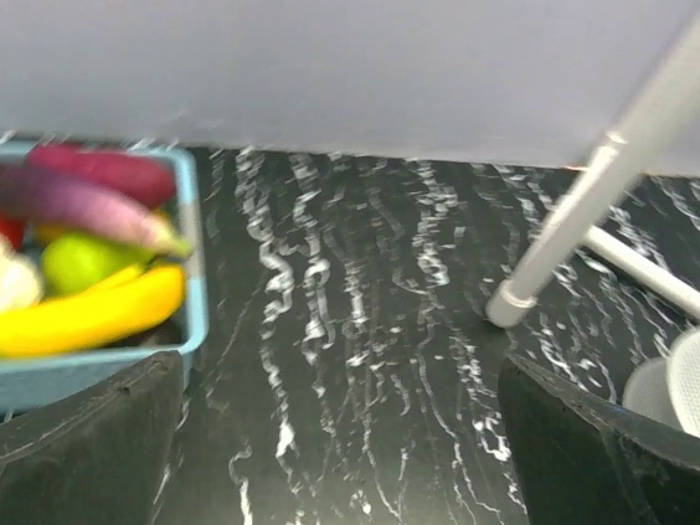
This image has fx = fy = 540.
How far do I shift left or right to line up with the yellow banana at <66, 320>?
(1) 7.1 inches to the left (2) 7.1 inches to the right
(1)
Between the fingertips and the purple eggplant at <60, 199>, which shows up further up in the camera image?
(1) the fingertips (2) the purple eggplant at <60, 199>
(2)
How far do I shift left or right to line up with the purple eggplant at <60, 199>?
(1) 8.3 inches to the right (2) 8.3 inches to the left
(2)
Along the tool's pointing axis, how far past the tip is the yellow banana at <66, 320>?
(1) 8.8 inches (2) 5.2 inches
(2)
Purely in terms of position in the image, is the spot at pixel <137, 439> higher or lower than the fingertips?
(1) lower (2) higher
(1)
